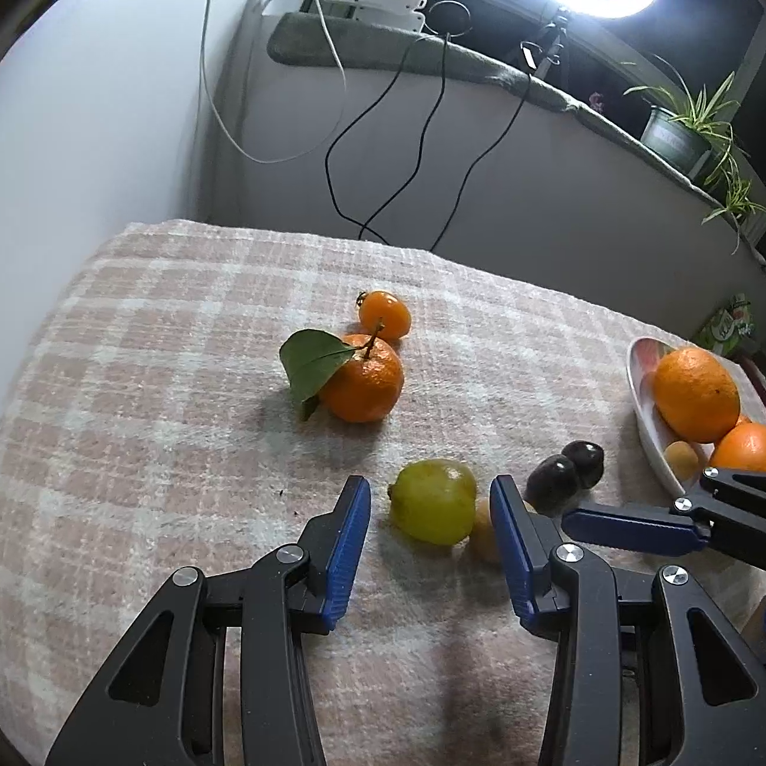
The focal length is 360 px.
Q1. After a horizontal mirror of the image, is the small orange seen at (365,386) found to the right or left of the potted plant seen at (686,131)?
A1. Right

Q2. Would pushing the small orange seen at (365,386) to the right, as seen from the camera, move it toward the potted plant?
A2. Yes

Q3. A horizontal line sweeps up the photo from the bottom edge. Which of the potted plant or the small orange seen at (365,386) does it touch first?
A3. The small orange

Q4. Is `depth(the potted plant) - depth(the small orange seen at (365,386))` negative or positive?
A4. Positive

